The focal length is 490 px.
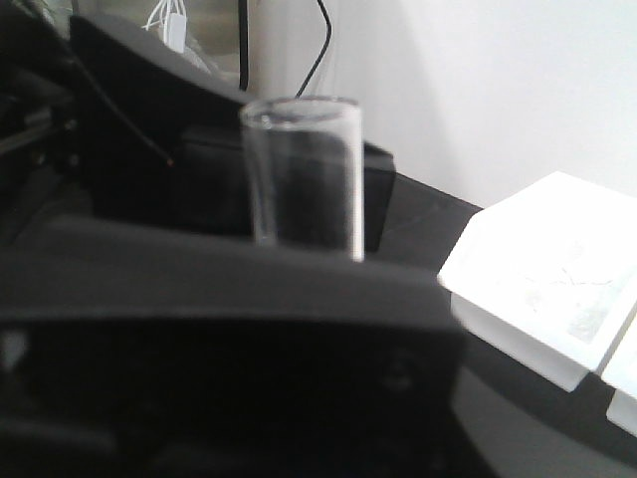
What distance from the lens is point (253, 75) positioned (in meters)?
1.09

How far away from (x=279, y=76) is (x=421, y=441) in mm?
1024

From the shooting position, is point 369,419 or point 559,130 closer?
point 369,419

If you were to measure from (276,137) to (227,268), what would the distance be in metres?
0.04

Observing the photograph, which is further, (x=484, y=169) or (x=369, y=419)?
(x=484, y=169)

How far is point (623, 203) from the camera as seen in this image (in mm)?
605

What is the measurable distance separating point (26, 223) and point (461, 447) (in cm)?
14.0

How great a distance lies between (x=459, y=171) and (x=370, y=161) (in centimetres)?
67.3

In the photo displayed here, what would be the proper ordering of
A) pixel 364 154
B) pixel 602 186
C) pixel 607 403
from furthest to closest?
pixel 602 186 → pixel 607 403 → pixel 364 154

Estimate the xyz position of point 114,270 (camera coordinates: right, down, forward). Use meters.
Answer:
(-0.025, 0.006, 0.061)

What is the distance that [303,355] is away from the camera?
5.7 cm

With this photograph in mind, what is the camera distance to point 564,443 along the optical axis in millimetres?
414

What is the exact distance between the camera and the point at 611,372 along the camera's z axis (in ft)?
1.28

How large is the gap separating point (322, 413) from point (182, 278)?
0.02 metres

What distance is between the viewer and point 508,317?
463mm

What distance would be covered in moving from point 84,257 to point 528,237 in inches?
22.74

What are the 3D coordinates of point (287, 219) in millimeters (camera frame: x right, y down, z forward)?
(-6, -1, 102)

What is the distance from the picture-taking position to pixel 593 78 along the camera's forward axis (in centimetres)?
59.5

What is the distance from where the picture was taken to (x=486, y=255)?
51.7 cm

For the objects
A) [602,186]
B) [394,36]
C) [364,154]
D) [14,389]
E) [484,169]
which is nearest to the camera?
[14,389]

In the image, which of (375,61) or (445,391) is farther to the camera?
(375,61)

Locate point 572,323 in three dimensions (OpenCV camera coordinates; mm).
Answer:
(274, 108, 532)

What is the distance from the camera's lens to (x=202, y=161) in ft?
0.43
